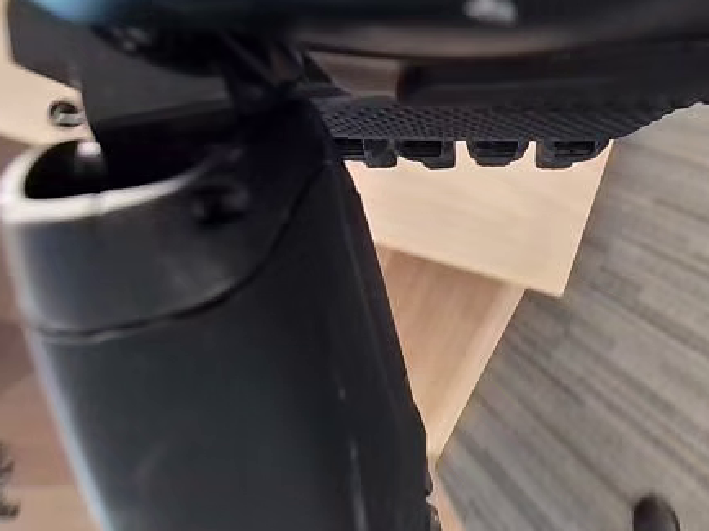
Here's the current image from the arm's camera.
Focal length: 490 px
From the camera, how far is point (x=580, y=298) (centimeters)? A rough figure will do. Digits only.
81
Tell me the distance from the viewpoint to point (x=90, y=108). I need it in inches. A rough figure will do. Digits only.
2
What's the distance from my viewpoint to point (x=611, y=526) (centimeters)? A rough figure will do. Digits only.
70
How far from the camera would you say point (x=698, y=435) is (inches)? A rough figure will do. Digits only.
25
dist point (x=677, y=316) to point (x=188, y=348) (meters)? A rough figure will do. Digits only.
0.81
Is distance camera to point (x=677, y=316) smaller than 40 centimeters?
no
